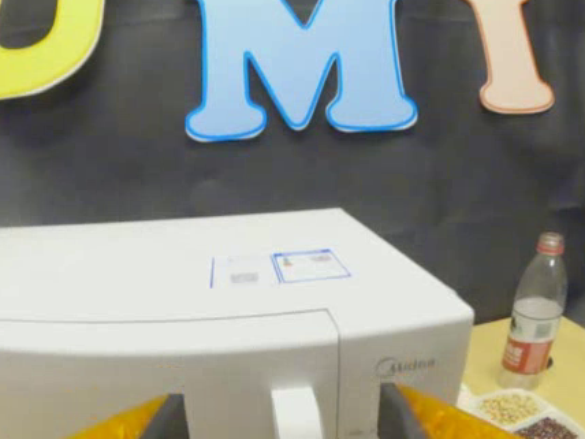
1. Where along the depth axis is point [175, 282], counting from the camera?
0.271 meters.
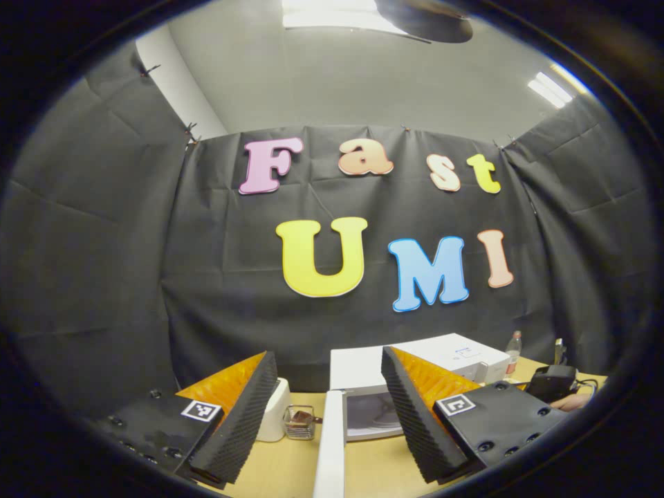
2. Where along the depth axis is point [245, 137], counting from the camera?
0.955 meters.
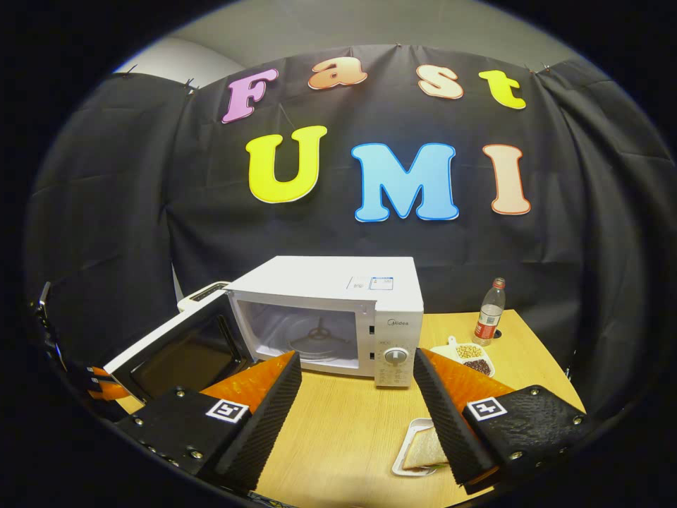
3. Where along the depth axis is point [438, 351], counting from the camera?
0.484 meters.
